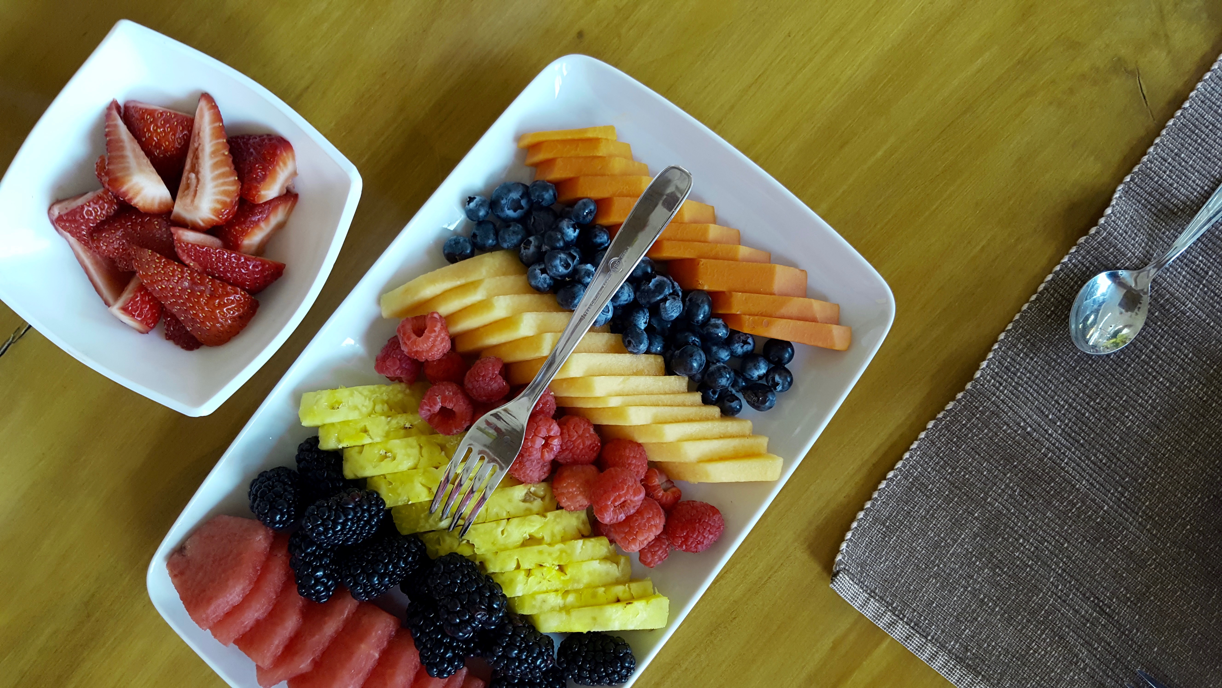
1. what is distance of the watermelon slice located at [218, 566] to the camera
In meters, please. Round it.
Approximately 0.37 meters.
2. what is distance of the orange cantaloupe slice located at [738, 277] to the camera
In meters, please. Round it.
Approximately 0.39 meters.
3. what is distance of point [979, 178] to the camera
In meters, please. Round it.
Approximately 0.43 meters.
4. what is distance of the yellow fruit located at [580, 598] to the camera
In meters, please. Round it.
Approximately 0.39 meters.
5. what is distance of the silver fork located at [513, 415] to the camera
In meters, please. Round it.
Approximately 0.37 meters.
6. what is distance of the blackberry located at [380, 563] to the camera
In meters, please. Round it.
Approximately 0.37 meters.
